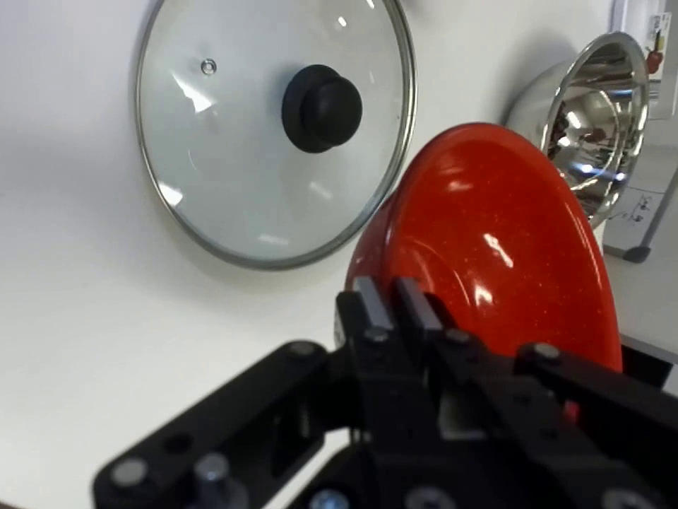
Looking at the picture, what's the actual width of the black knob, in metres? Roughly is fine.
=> 0.06 m.
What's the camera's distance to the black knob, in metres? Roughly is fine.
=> 0.34 m.
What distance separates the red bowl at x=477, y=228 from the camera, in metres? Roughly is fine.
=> 0.25 m.
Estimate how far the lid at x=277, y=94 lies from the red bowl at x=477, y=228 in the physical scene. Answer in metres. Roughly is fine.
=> 0.19 m.
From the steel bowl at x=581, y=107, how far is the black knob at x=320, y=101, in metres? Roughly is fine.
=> 0.38 m.
